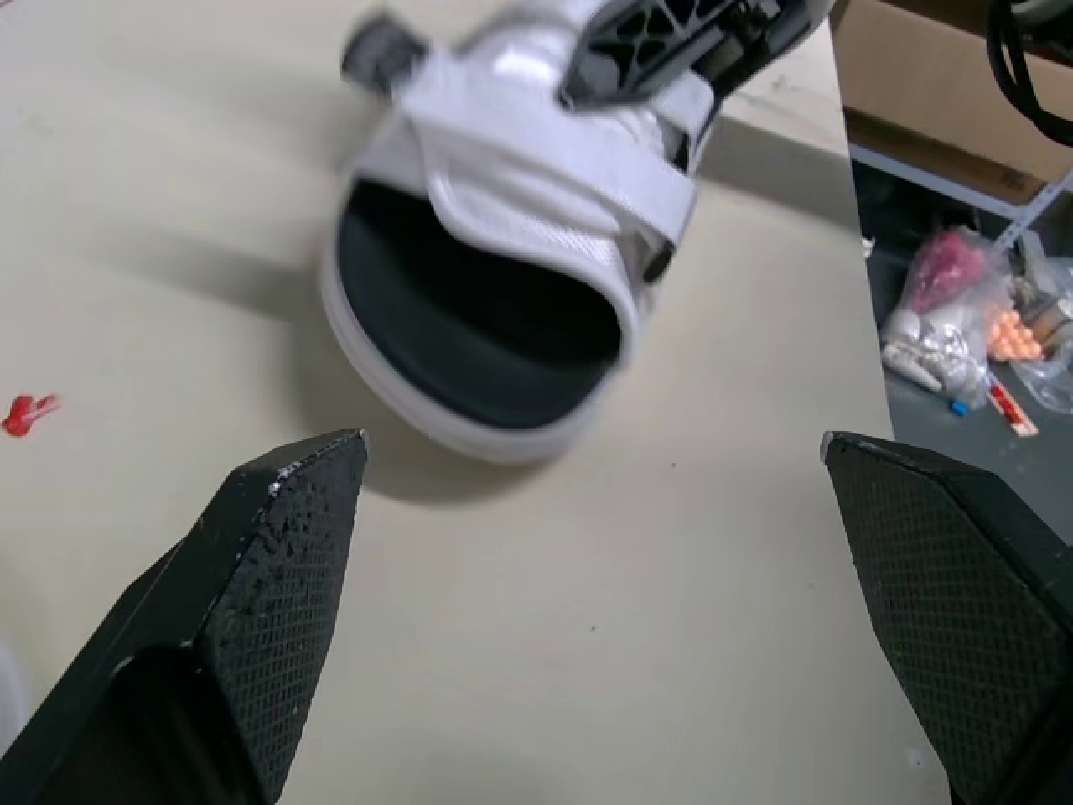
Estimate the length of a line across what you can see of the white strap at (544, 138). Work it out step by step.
True size ≈ 8.8 cm
Opposite edges: (414, 80), (693, 206)
Size in the image = sqrt((693 - 414)^2 + (206 - 80)^2) = 306 px
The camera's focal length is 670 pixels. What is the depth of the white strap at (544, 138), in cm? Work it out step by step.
Depth = focal length * true size / size in the image = 670 * 8.8 / 306 = 19.3 cm
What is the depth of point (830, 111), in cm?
41.8
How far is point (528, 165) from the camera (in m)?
0.18
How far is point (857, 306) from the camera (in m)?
0.29
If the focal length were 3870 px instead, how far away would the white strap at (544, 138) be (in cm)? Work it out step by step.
Depth = focal length * true size / size in the image = 3870 * 8.8 / 306 = 111.3 cm
